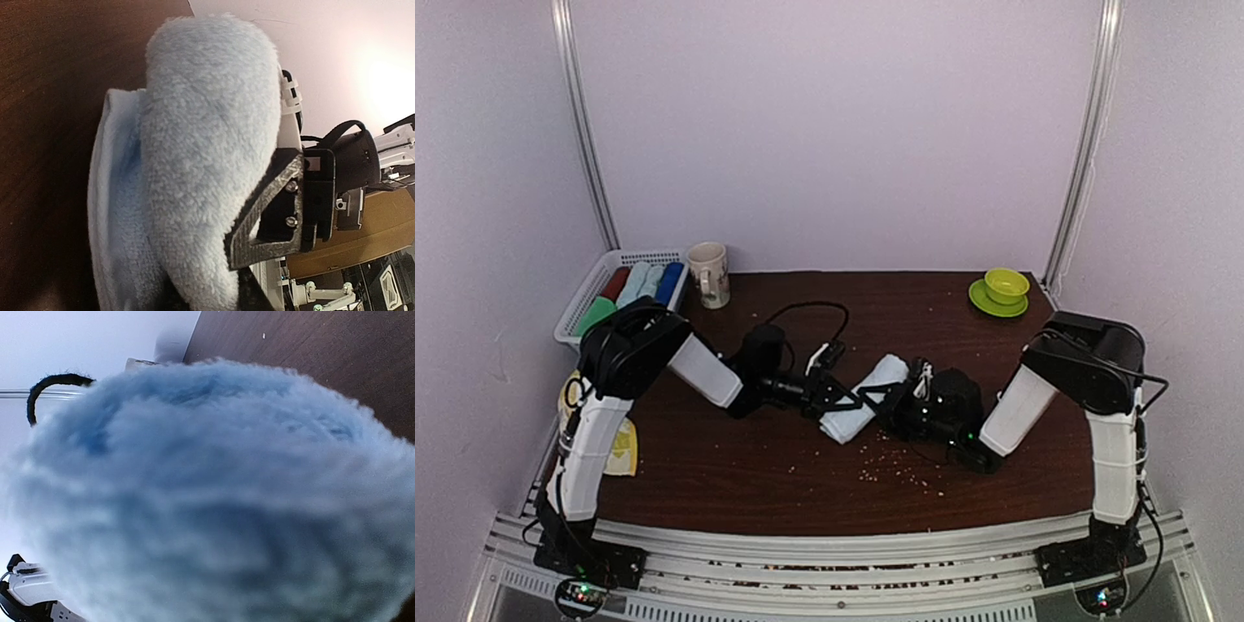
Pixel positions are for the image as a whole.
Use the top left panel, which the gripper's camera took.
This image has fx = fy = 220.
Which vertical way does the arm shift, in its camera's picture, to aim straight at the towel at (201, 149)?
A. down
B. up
B
